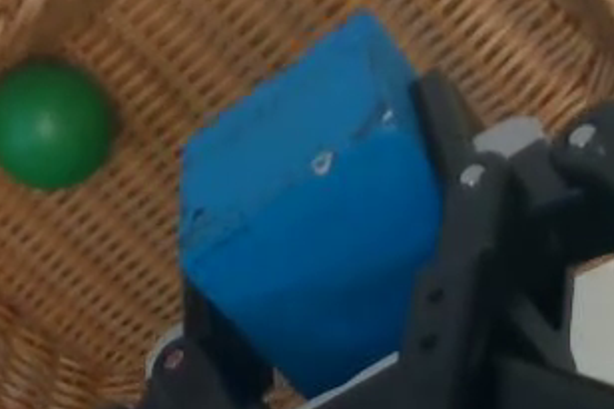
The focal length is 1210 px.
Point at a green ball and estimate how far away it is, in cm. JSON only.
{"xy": [48, 116], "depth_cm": 39.2}
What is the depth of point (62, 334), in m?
0.501
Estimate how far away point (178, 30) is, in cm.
40.4
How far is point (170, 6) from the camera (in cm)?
39.8
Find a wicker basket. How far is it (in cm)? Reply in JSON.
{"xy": [2, 306], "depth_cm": 49.3}
